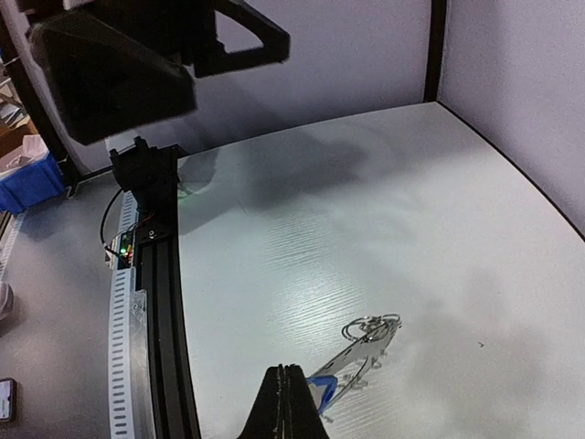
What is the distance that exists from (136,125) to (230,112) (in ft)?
2.070

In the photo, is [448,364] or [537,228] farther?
[537,228]

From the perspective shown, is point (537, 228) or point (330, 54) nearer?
point (537, 228)

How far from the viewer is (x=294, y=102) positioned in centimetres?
73.1

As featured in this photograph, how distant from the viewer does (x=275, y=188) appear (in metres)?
0.585

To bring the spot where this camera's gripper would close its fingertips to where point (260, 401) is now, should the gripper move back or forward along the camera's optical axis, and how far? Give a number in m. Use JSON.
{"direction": "back", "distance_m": 0.023}

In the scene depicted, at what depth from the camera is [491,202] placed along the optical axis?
493 millimetres

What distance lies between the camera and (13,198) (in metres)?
0.616

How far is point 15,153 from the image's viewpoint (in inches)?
24.52

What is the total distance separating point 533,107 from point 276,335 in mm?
653

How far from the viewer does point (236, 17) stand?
0.137 meters

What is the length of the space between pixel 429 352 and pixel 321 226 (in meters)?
0.259

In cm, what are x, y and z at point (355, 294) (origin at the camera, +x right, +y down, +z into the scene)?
(9.7, 10.2, 41.2)

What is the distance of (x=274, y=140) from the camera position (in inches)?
27.85

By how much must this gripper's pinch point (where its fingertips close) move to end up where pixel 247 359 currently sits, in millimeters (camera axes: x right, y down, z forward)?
(-47, 125, 274)

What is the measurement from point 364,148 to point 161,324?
517 millimetres

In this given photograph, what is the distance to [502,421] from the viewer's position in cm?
25.4

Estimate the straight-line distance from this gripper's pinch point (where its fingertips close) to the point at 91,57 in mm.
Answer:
136

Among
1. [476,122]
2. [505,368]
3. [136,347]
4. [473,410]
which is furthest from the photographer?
[476,122]

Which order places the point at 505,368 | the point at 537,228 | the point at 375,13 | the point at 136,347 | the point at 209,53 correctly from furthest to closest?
the point at 375,13, the point at 537,228, the point at 136,347, the point at 505,368, the point at 209,53

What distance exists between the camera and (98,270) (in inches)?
19.48

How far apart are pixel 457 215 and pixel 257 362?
39.9cm

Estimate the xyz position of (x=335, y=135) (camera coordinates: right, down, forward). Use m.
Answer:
(0.116, -0.192, 0.692)

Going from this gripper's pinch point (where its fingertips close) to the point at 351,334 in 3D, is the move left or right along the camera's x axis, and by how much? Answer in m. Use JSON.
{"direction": "right", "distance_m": 0.085}

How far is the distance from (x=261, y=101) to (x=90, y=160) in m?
0.461

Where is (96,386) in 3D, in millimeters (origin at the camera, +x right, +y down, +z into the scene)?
(-268, 237, 347)
